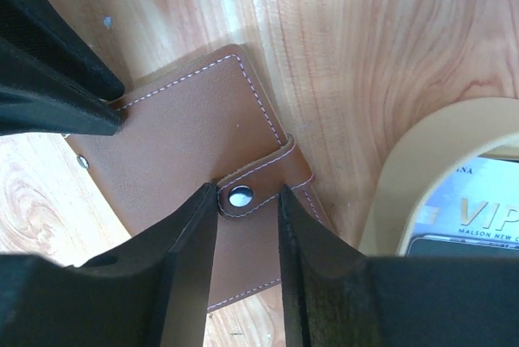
**Question:** Ignoring left-right and up-down, how far ahead of the fingers along the gripper's axis is the card holder at <201, 135>? In inches, please.
**Answer:** 0.5 in

**Question:** Do we move right or left to line up with the card holder at <201, 135>?
**Answer:** left

